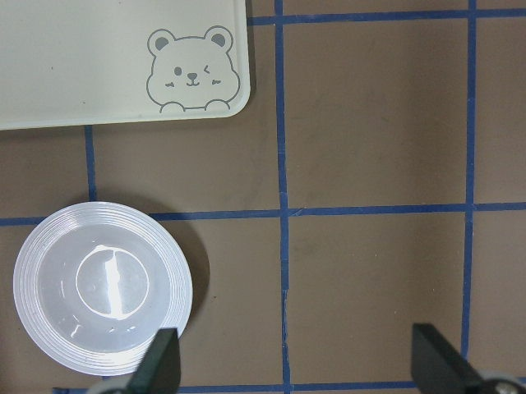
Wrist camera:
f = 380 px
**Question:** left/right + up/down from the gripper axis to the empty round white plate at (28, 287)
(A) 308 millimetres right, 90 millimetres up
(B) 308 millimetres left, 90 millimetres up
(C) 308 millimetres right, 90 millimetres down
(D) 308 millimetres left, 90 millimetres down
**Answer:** D

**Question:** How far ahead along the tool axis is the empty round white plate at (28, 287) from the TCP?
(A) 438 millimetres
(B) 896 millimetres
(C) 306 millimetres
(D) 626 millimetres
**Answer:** C

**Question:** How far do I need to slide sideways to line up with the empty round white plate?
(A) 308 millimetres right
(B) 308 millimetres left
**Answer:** B

